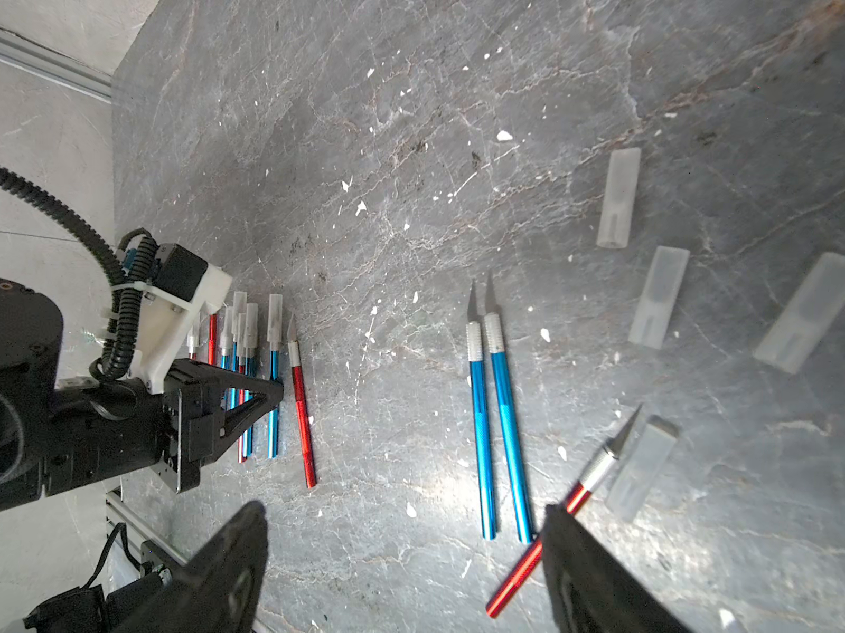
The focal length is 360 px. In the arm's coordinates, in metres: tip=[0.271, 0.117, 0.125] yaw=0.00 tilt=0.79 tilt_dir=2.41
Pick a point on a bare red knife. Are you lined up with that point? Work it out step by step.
Bare red knife: pixel (520, 573)
Going straight down, the gripper lands at: (542, 425)
Offset right in the image ≈ -0.010 m
Offset up in the image ≈ -0.075 m
Image right, in the arm's axes = (cos(yaw), sin(yaw)) = (cos(0.00), sin(0.00)) = (1.000, 0.000)
Image up, in the arm's axes = (-sin(yaw), cos(yaw)) = (0.000, 1.000)
Move = offset right × image right + offset up × image up = -0.010 × (1.000, 0.000) + (-0.075) × (0.000, 1.000) = (-0.010, -0.075) m
New position = tip + move = (0.271, 0.117) + (-0.010, -0.075) = (0.261, 0.042) m
Distance to move = √((-0.010)² + (-0.075)²) = 0.076 m
Lined up (within 0.02 m)? 0.076 ≥ 0.02, so no
